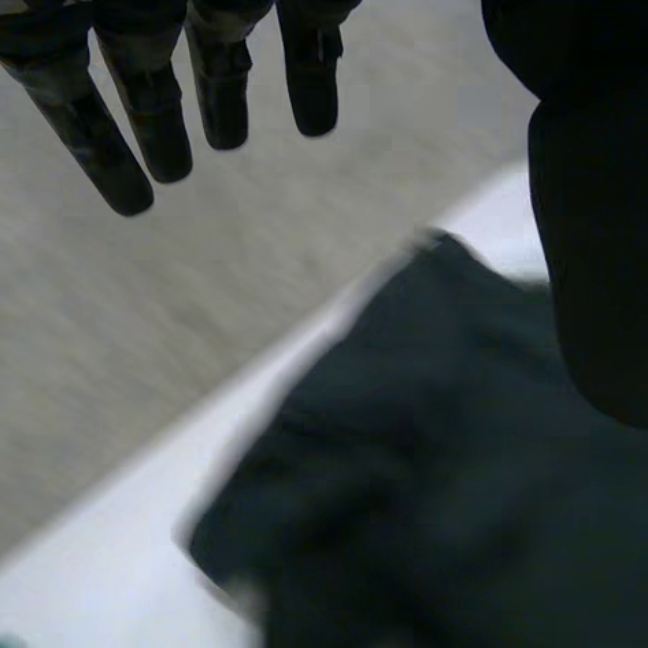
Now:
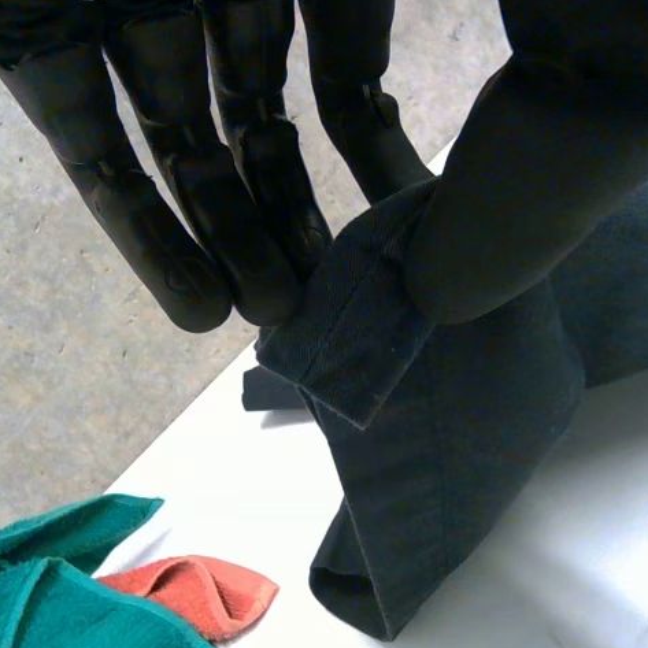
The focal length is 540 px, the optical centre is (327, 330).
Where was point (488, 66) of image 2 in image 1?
[424, 205]
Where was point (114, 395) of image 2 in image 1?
out of view
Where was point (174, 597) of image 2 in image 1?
out of view
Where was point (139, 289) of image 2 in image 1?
[44, 381]
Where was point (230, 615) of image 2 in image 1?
out of view
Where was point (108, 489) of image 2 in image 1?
out of view
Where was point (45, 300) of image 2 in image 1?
out of view
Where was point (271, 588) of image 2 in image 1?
out of view
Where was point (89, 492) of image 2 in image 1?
out of view
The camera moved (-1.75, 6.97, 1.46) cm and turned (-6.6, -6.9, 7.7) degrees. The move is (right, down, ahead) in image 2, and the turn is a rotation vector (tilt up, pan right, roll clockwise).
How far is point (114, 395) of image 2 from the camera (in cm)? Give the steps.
Match in image 1: out of view, so can't triangulate
Depth by eye: about 61.9 cm
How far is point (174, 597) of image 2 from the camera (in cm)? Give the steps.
Match in image 1: out of view, so can't triangulate
Depth by eye: about 31.9 cm
